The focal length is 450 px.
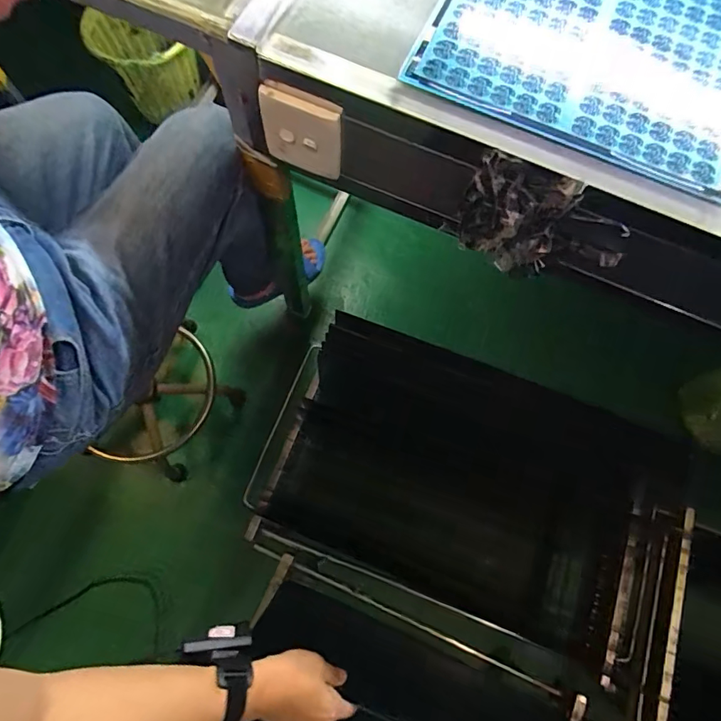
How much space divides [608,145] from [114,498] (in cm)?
126.6

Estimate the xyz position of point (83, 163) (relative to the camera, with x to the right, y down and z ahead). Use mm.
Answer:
(-373, -266, 608)

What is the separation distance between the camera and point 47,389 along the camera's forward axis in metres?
0.401

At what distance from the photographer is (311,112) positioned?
17.12 inches

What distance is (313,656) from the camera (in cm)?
48.8

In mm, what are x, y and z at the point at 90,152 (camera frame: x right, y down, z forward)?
(-370, -285, 619)

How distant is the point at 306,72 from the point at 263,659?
1.866 ft

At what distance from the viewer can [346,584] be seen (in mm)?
801

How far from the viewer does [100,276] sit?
44.9 centimetres

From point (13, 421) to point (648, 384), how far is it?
1213mm

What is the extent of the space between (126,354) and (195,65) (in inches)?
35.69

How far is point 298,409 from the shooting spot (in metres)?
0.940

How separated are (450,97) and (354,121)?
0.309ft

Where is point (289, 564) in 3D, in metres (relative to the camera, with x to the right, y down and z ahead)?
(-0.121, 0.351, 0.781)

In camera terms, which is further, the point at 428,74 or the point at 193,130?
the point at 193,130

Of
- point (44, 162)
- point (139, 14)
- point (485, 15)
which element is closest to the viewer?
point (139, 14)

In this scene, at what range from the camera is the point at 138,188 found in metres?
0.492

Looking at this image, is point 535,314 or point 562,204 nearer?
point 562,204

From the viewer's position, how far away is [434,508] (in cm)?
88.2

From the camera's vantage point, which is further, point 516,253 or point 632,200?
point 516,253

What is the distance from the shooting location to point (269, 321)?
111.3 centimetres

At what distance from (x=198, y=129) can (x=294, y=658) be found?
23.22 inches

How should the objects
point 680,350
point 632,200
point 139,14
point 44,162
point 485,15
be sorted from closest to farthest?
point 632,200 < point 139,14 < point 44,162 < point 485,15 < point 680,350
